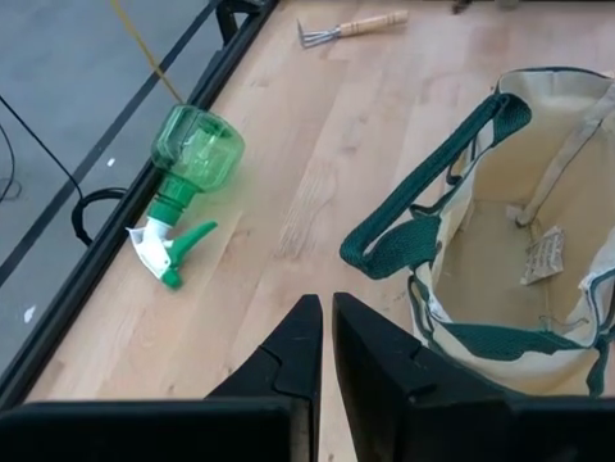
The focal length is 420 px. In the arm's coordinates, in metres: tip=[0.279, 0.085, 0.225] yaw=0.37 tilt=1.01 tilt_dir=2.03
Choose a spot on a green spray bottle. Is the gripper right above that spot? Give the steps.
Green spray bottle: pixel (197, 148)
Going straight down, the gripper lands at: (346, 461)
Offset right in the image ≈ -0.118 m
Offset up in the image ≈ 0.267 m
Image right, in the arm's axes = (cos(yaw), sin(yaw)) = (cos(0.37), sin(0.37)) = (0.932, 0.362)
Image up, in the arm's axes = (-sin(yaw), cos(yaw)) = (-0.362, 0.932)
Move = offset right × image right + offset up × image up = -0.118 × (0.932, 0.362) + 0.267 × (-0.362, 0.932) = (-0.207, 0.206) m
Goal = tip + move = (0.279, 0.085) + (-0.207, 0.206) = (0.072, 0.291) m
Distance to move = √((-0.207)² + 0.206²) = 0.292 m
Lined up (within 0.02 m)? 0.292 ≥ 0.02, so no
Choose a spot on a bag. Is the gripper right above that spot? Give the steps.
Bag: pixel (523, 250)
Going straight down, the gripper lands at: (346, 461)
Offset right in the image ≈ 0.165 m
Offset up in the image ≈ 0.154 m
Image right, in the arm's axes = (cos(yaw), sin(yaw)) = (cos(0.37), sin(0.37)) = (0.932, 0.362)
Image up, in the arm's axes = (-sin(yaw), cos(yaw)) = (-0.362, 0.932)
Move = offset right × image right + offset up × image up = 0.165 × (0.932, 0.362) + 0.154 × (-0.362, 0.932) = (0.098, 0.203) m
Goal = tip + move = (0.279, 0.085) + (0.098, 0.203) = (0.377, 0.288) m
Distance to move = √(0.098² + 0.203²) = 0.225 m
Lined up (within 0.02 m)? 0.225 ≥ 0.02, so no
